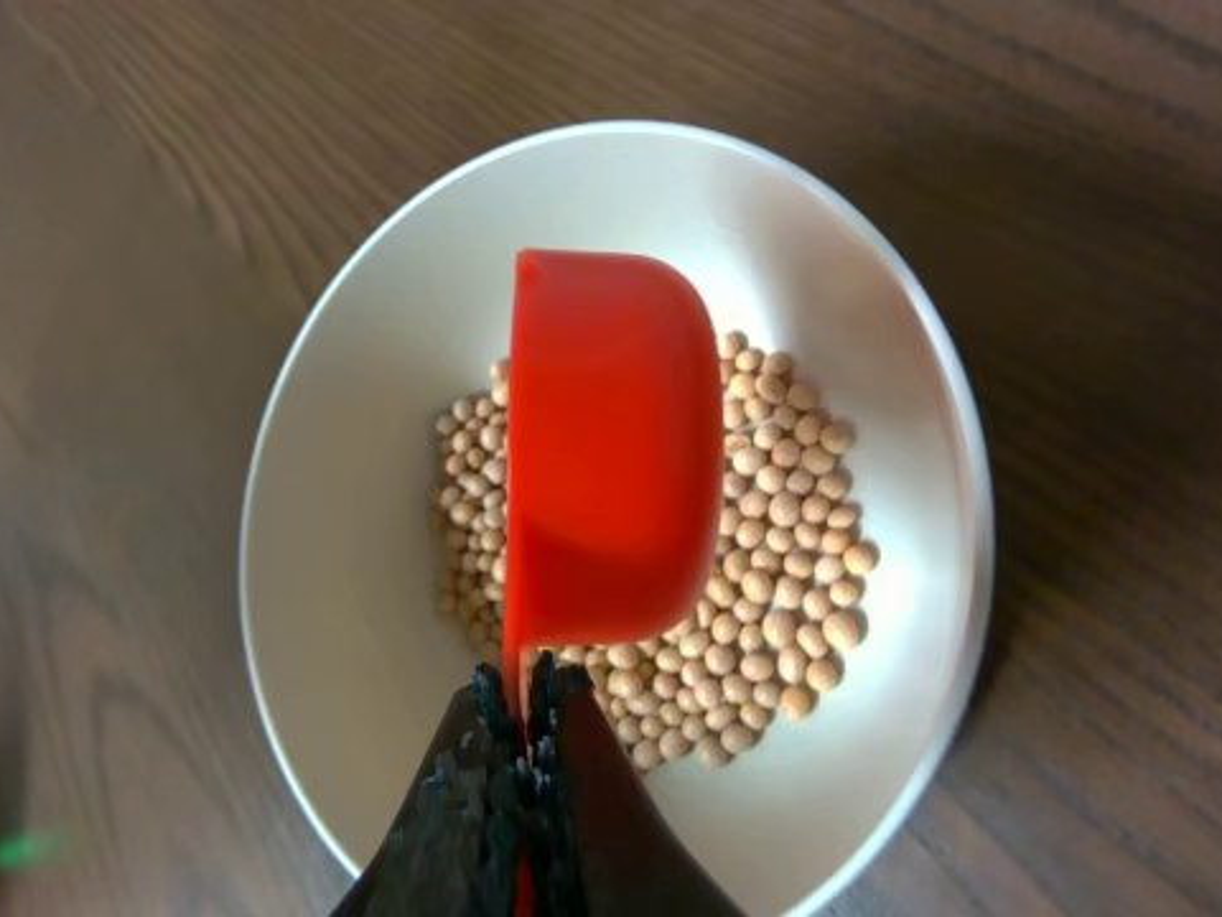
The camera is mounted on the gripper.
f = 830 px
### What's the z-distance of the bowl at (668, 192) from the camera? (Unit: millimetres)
I'd estimate 175 millimetres.

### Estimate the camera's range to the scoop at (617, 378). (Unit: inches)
Around 4.0 inches.

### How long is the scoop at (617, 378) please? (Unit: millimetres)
52 millimetres end to end.

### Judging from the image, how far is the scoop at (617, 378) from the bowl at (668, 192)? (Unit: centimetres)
Best guess: 9.0 centimetres.

